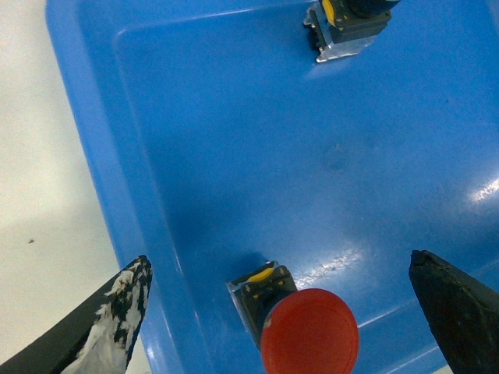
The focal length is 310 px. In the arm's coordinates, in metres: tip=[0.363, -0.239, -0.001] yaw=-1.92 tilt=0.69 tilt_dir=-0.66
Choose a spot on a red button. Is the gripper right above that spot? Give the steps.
Red button: at (308, 331)
Going straight down, the gripper lands at: (239, 251)
Gap right in the image: about 0.012 m
Gap up in the image: about -0.025 m
Image right, in the arm's axes = (cos(yaw), sin(yaw)) = (cos(-1.92), sin(-1.92)) = (-0.342, -0.940)
Image up, in the arm's axes = (-sin(yaw), cos(yaw)) = (0.940, -0.342)
Move = gap right * image right + gap up * image up = 0.012 * (-0.342, -0.940) + (-0.025) * (0.940, -0.342) = (-0.028, -0.003) m
Target = tip + move = (0.363, -0.239) + (-0.028, -0.003) = (0.335, -0.242) m
Distance to move = sqrt((-0.028)^2 + (-0.003)^2) = 0.028 m
Lined up (within 0.02 m)? 0.028 >= 0.02, so no
